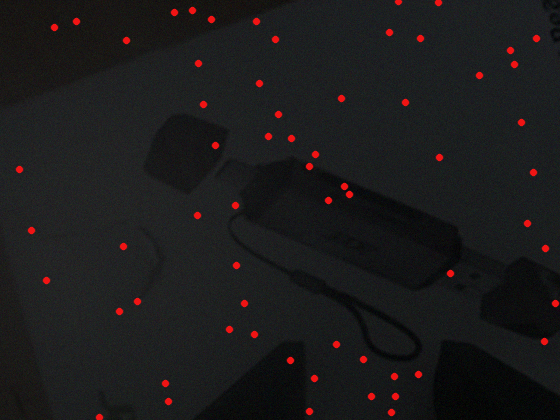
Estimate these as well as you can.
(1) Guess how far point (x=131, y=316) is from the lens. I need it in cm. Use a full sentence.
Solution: As far as I can tell, point (x=131, y=316) is 11.3 cm from the camera.
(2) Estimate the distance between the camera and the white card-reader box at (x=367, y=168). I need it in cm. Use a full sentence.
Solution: The white card-reader box at (x=367, y=168) has a depth from the camera of 11.3 cm.
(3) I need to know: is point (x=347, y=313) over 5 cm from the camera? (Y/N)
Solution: Y.
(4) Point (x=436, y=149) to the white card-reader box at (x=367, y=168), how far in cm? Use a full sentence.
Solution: From point (x=436, y=149) to the white card-reader box at (x=367, y=168) it is 1.2 cm.
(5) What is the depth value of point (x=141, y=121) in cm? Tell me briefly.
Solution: Point (x=141, y=121) has a depth from the camera of 12.3 cm.
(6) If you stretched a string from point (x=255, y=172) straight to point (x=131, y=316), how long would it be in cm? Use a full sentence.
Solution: Point (x=131, y=316) lies at a distance from point (x=255, y=172) of about 3.3 cm.
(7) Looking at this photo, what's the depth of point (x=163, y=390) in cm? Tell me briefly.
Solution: Looking through the camera, point (x=163, y=390) is about 10.9 cm away.
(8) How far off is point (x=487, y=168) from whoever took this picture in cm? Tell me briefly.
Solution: Point (x=487, y=168) lies at roughly 11.0 cm from the camera.
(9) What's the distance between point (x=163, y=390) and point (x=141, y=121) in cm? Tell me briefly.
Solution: The distance separating point (x=163, y=390) and point (x=141, y=121) is roughly 4.8 cm.
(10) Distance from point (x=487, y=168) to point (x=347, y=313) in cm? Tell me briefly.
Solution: As the crow flies, point (x=347, y=313) to point (x=487, y=168) is 3.4 cm.
